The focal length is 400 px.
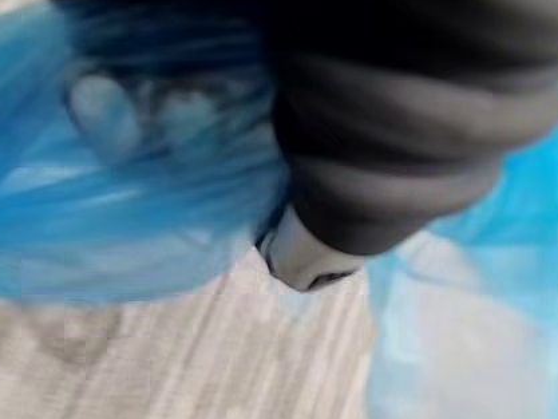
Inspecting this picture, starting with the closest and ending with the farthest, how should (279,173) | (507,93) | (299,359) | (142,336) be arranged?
(507,93)
(279,173)
(142,336)
(299,359)

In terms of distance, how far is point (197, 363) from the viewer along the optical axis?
27.32 inches

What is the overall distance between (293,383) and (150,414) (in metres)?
0.32

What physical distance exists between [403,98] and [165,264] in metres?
0.06

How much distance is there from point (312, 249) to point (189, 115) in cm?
3.4

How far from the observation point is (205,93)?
7.3cm

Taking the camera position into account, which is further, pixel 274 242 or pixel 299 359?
pixel 299 359

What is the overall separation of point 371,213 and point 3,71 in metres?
0.07

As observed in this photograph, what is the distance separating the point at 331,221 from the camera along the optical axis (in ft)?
0.23

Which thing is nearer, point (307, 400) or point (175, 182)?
point (175, 182)

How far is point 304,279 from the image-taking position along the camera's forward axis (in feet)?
0.31

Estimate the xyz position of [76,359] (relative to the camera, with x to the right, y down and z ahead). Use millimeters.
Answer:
(-296, 219, 557)

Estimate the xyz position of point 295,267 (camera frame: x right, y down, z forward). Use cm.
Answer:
(0.3, 1.2, 8.6)

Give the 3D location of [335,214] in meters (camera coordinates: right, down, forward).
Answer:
(0.010, 0.001, 0.070)

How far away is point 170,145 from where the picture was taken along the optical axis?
0.08m

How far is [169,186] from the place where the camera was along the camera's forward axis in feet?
0.26

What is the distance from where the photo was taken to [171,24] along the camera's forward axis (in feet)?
0.22

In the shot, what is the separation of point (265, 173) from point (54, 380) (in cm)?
60.9

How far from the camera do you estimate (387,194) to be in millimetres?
66

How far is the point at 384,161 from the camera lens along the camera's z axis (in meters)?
0.06

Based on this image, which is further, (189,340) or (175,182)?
(189,340)

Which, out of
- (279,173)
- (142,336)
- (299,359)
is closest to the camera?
(279,173)
